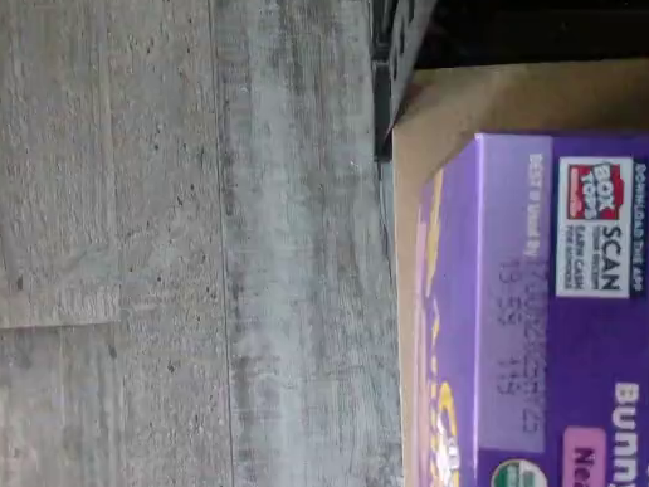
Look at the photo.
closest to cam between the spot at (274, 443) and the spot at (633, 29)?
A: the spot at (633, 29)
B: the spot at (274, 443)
A
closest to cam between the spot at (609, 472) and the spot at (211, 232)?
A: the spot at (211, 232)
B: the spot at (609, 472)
B
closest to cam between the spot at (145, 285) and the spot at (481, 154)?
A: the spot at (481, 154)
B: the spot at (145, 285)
A
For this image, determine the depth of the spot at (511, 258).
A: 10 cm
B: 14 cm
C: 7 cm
B
